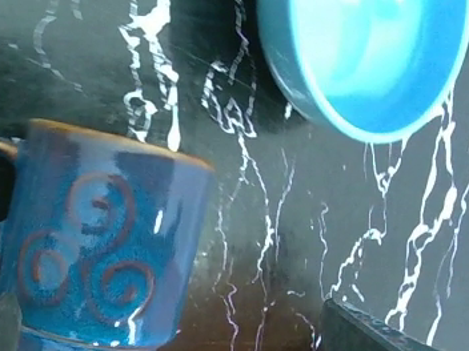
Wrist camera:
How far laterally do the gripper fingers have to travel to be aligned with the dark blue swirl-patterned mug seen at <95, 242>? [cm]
left 2.2 cm
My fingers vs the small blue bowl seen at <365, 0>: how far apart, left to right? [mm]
right 90 mm
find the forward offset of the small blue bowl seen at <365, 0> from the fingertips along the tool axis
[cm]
16.8 cm
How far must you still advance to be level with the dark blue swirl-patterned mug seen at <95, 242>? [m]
0.015 m
